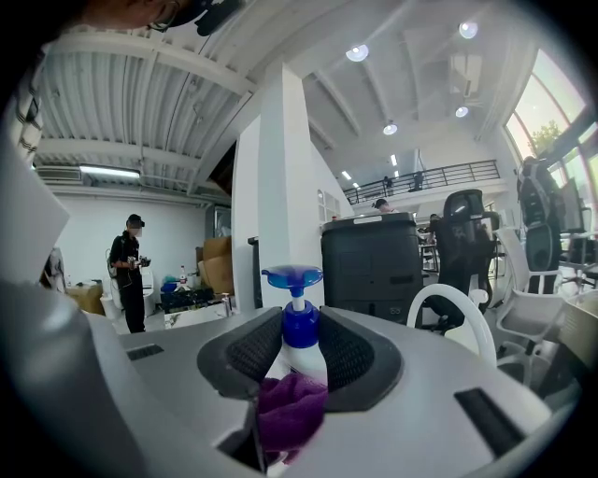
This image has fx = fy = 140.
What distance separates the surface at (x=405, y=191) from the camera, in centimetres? 439 cm
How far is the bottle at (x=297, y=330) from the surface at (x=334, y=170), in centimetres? 651 cm
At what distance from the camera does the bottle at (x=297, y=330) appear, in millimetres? 94 mm
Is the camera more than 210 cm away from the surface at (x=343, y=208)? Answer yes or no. Yes
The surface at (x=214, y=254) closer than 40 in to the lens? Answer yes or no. No
